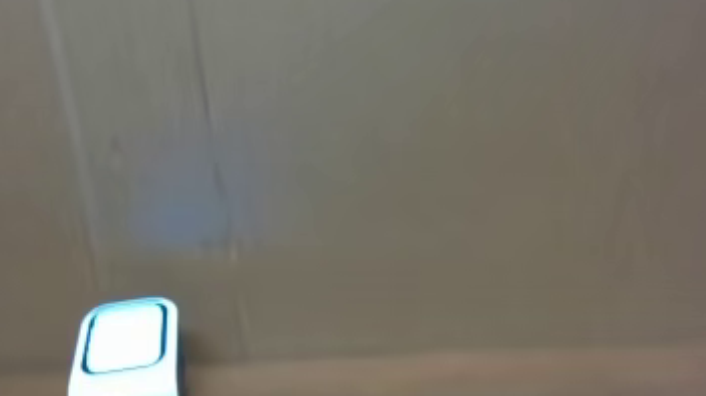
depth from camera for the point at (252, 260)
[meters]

0.644 m

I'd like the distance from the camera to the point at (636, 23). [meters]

0.573 m

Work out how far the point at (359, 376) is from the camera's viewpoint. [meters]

0.610 m

